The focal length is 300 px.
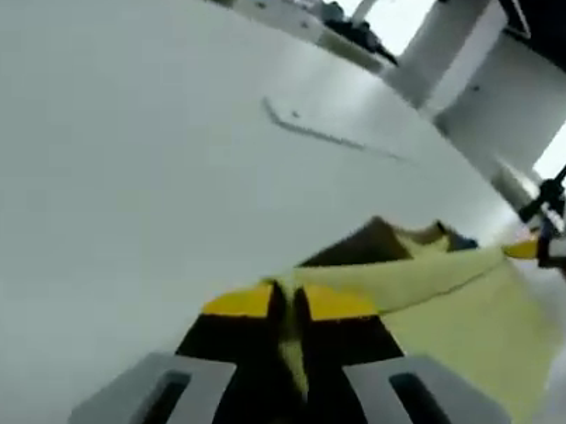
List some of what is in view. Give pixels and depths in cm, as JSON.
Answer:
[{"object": "white table", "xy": [35, 153], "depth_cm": 11.9}, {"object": "pale yellow garment", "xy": [465, 315], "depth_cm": 19.3}]

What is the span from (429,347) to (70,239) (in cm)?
19.4

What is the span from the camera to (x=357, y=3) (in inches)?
185.61

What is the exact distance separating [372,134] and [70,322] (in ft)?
1.398

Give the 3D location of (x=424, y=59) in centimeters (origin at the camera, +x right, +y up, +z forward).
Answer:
(206.6, 210.9, 352.5)

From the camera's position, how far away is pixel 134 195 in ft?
0.470

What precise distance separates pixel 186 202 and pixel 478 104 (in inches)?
202.05

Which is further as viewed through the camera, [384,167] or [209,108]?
[384,167]

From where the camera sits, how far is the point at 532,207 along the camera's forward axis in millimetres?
762

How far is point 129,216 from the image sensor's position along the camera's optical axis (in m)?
0.134

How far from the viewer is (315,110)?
362mm

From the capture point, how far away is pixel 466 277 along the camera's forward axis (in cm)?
22.9

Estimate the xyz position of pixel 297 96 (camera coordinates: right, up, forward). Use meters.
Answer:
(0.019, 0.152, 0.373)

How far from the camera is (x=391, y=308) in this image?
0.168 m

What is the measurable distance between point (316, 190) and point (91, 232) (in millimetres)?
168

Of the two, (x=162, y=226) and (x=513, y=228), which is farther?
(x=513, y=228)

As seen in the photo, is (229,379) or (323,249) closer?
(229,379)

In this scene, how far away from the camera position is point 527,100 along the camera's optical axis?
10.417 ft
